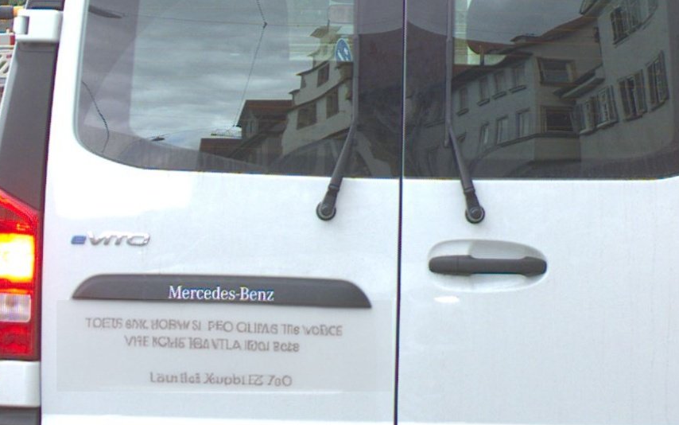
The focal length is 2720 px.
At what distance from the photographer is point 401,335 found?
18.8 ft

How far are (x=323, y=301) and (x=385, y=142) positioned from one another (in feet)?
1.16

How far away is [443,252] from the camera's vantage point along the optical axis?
5693mm

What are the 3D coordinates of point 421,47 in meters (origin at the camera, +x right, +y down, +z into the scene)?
(0.17, -0.34, 5.72)

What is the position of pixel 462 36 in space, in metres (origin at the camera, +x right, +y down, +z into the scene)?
(0.26, -0.36, 5.66)

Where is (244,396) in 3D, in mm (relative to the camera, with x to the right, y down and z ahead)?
(-198, 381, 5693)

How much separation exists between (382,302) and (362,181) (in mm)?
251

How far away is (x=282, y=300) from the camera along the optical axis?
5.67 m

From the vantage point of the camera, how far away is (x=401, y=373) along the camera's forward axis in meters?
5.73

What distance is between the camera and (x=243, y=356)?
5683 millimetres

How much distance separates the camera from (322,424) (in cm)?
574

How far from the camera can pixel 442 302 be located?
565 centimetres

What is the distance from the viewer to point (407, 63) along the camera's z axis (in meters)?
5.72

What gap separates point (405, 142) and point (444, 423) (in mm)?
584

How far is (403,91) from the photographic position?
223 inches

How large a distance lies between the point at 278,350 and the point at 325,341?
0.11m
